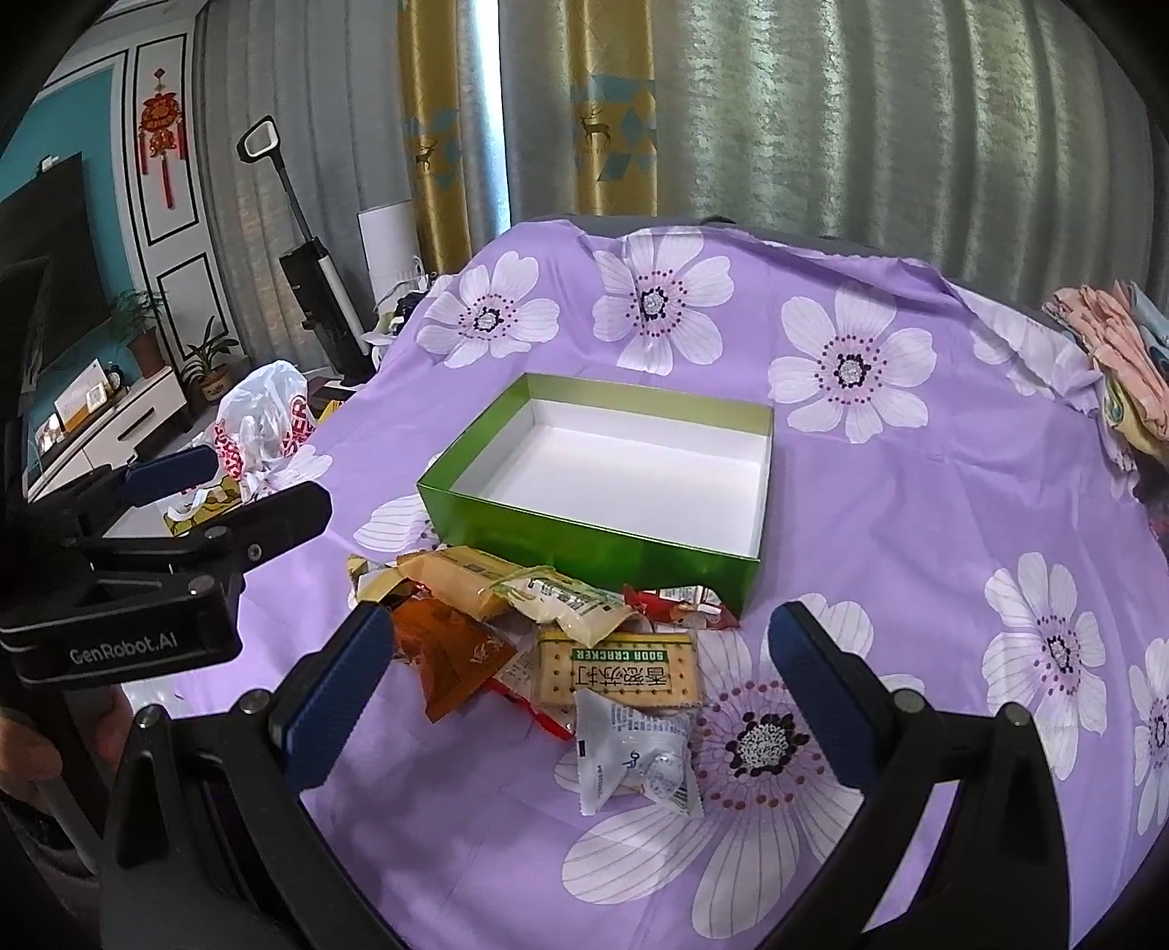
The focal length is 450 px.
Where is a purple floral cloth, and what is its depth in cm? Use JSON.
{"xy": [956, 519], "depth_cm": 33.9}
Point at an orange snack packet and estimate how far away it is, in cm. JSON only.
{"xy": [452, 651], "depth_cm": 26.2}
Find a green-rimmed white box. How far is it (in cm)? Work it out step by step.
Pixel: (606, 483)
Endpoints: (436, 459), (763, 511)
Size in pixels = √((763 − 436)² + (511 − 459)²) = 331 px
Real size ≈ 29.5 cm
Distance = focal length × real size ÷ size in pixels = 450 × 29.5 ÷ 331 = 40.1 cm
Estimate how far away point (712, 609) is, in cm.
26.1
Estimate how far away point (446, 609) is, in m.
0.285
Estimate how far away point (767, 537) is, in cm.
36.4
